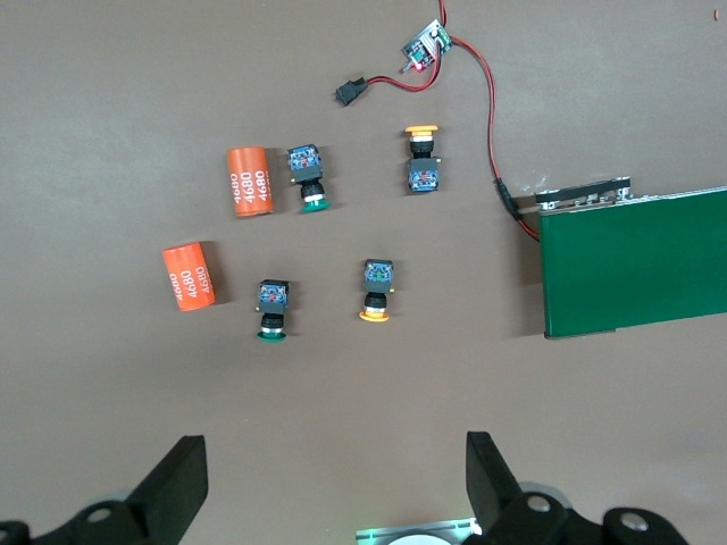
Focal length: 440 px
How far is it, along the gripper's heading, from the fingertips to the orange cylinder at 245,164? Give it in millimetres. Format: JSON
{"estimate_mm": 368}
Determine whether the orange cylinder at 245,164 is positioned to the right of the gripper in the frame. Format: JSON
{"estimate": false}
